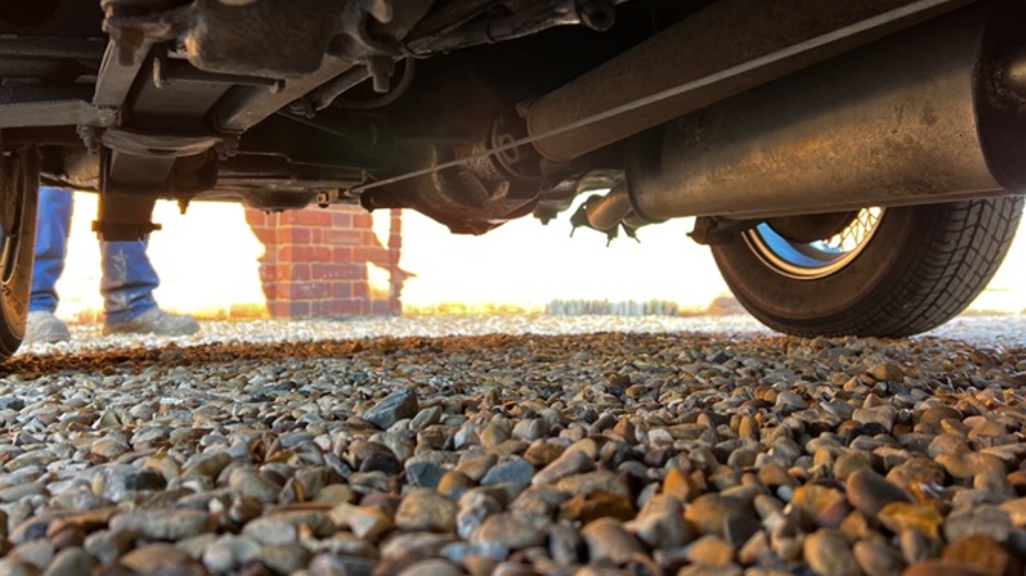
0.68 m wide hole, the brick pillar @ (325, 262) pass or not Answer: Yep.
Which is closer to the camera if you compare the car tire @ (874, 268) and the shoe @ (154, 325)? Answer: car tire
